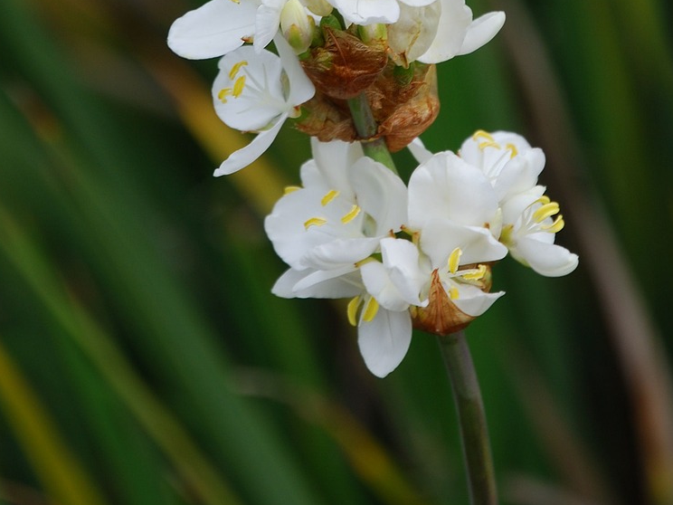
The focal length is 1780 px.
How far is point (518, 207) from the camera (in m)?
0.318
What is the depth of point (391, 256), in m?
0.300
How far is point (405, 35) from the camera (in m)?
0.303
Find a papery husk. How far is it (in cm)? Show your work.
Position in the image: (405, 105)
Edge pixels: (386, 144), (424, 66)
Apparent size = sqrt((424 - 386)**2 + (144 - 66)**2) = 87 px
Real size ~ 1.5 cm
Distance = focal length * real size / apparent size = 1780 * 1.5 / 87 = 30.7 cm
